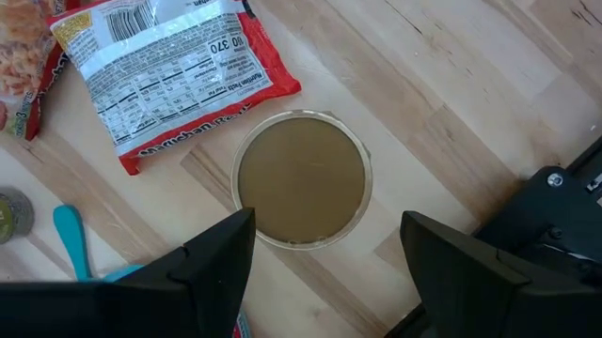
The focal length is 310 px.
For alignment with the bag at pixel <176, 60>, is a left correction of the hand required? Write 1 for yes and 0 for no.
1

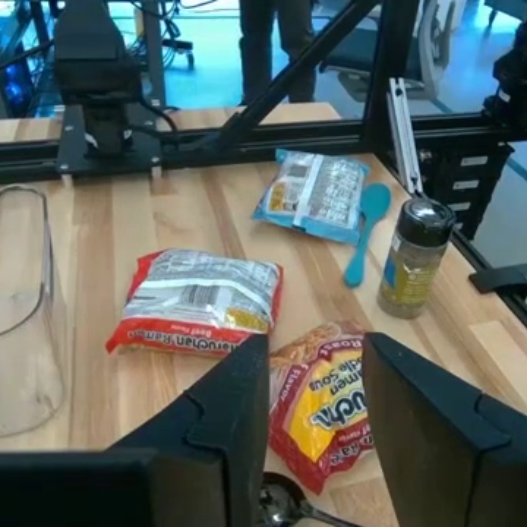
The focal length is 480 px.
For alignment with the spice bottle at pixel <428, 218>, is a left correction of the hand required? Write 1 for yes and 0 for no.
0

